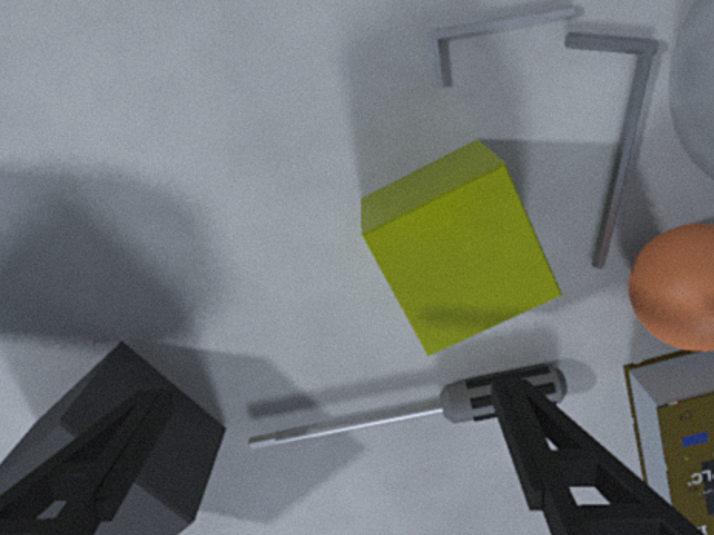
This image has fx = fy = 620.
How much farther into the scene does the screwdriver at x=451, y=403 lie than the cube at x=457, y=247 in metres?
0.049 m

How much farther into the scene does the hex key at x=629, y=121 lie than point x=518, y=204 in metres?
0.029 m

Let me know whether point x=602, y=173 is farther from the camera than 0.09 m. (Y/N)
Y

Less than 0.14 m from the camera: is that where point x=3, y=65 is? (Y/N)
N

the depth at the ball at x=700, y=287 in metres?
0.173 m

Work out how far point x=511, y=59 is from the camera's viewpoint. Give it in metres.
0.187 m

